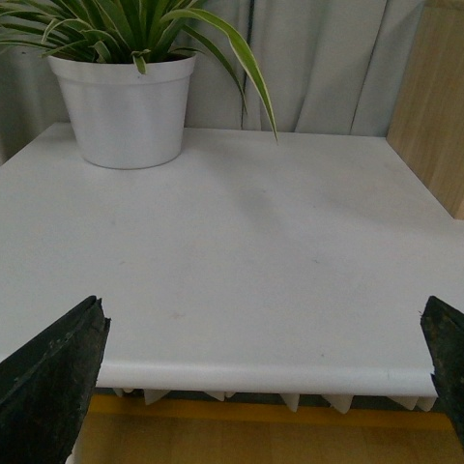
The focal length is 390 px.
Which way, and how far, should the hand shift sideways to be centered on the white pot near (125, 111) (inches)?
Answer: 4.9 to the left
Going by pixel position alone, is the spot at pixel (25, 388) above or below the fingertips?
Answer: below
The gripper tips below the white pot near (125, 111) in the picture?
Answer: yes
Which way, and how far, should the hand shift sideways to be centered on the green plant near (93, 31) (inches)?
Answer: 5.3 to the left
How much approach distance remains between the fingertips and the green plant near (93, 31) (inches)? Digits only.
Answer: 13.4
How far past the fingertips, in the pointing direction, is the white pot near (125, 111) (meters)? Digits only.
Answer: 0.381
